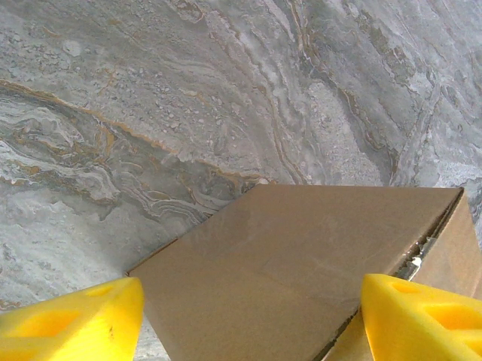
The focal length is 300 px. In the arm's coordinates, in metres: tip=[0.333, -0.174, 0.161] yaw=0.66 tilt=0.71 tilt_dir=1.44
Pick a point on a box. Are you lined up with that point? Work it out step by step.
Box: pixel (260, 283)
Spot straight below the gripper: (146, 233)
Offset right in the picture ≈ 0.019 m
Offset up in the picture ≈ -0.008 m
Picture right, in the arm's axes = (cos(yaw), sin(yaw)) = (cos(0.66), sin(0.66)) = (0.790, 0.613)
Picture up, in the arm's axes = (-sin(yaw), cos(yaw)) = (-0.613, 0.790)
Move = offset right * picture right + offset up * picture up = 0.019 * (0.790, 0.613) + (-0.008) * (-0.613, 0.790) = (0.020, 0.005) m
Goal = tip + move = (0.333, -0.174) + (0.020, 0.005) = (0.353, -0.169) m
Distance to move = sqrt(0.020^2 + 0.005^2) = 0.021 m
Lined up (within 0.02 m)? 0.021 >= 0.02, so no
